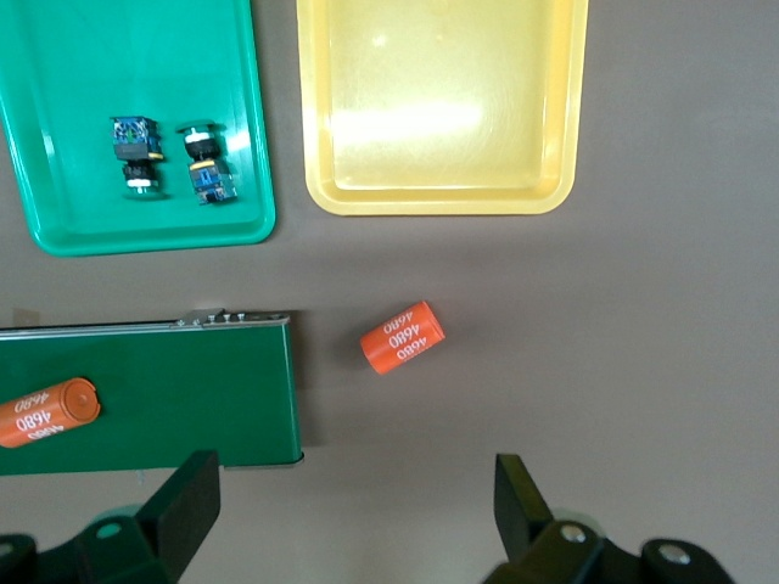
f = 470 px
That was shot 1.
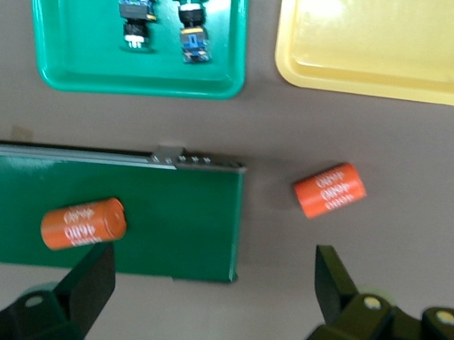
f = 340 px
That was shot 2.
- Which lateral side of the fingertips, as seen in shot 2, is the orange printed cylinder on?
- Right
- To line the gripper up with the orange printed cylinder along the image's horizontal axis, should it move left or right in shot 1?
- Left
